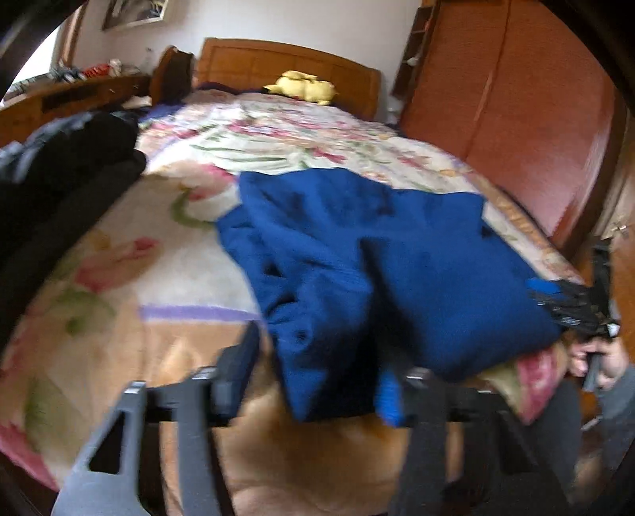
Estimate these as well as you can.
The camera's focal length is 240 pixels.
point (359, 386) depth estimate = 11cm
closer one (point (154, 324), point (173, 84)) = Point (154, 324)
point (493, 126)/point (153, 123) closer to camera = Point (153, 123)
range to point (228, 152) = 41cm
